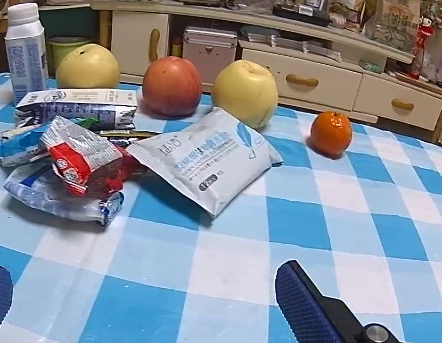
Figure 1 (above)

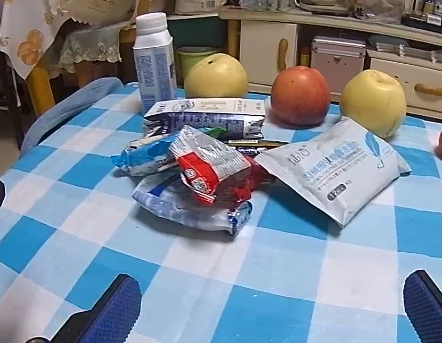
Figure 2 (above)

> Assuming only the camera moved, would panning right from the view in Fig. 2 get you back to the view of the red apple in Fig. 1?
yes
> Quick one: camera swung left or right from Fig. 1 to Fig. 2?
left
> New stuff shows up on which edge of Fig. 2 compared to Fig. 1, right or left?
left
